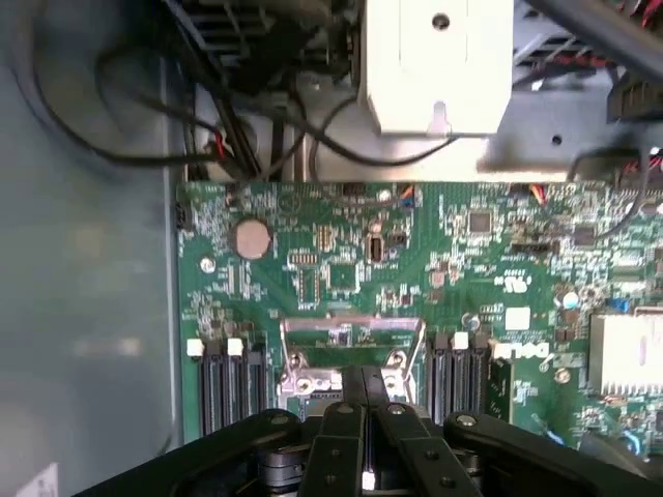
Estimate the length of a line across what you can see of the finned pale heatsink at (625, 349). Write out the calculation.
Real size ~ 4.3 cm
Edges: (625, 314), (625, 391)
Size in pixels = 391 - 314 = 77 px
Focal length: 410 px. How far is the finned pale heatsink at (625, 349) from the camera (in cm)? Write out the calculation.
Distance = focal length * real size / size in pixels = 410 * 4.3 / 77 = 22.9 cm
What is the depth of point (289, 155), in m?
0.225
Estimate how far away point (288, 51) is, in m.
0.180
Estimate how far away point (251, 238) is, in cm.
21.4
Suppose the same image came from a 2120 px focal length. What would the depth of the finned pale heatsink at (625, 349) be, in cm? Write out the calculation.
Distance = focal length * real size / size in pixels = 2120 * 4.3 / 77 = 118.4 cm
